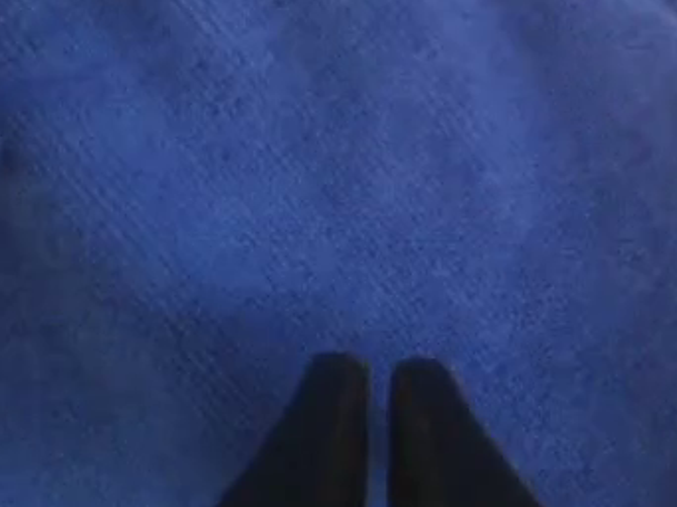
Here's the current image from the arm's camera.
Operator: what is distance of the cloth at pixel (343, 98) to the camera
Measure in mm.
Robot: 120 mm
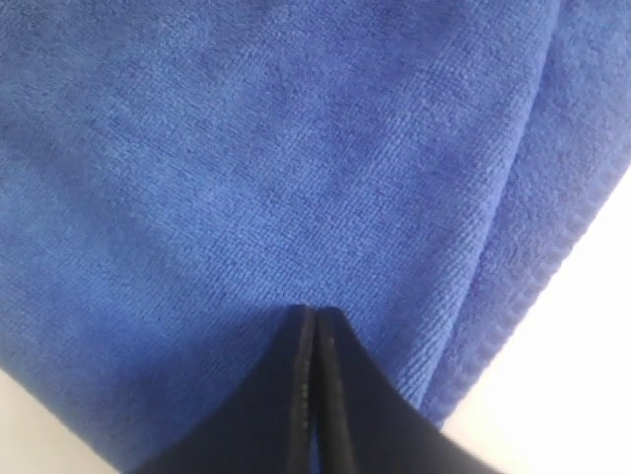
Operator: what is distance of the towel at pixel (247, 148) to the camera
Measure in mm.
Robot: 130 mm
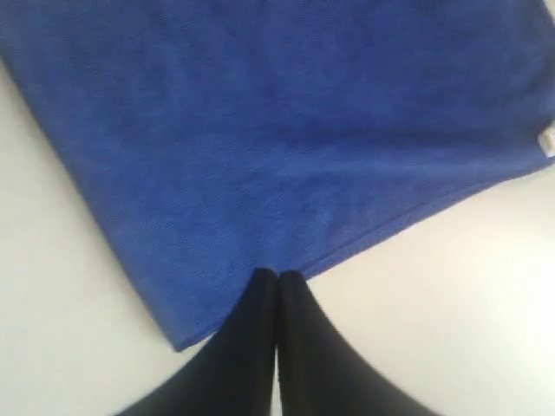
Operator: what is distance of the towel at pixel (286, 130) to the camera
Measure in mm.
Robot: 255 mm
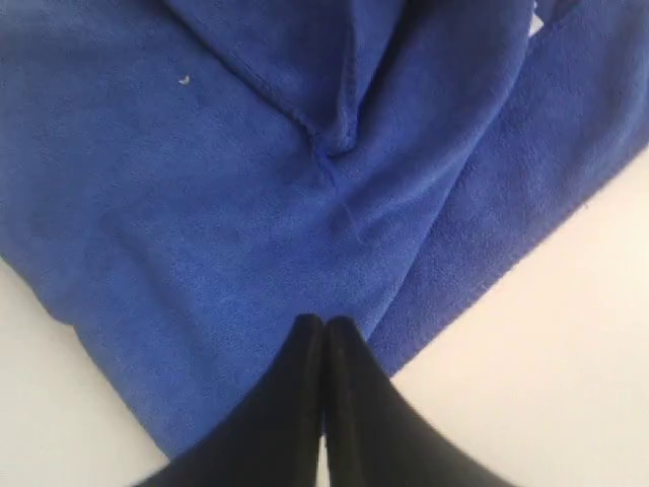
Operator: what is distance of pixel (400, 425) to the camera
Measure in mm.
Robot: 74 mm
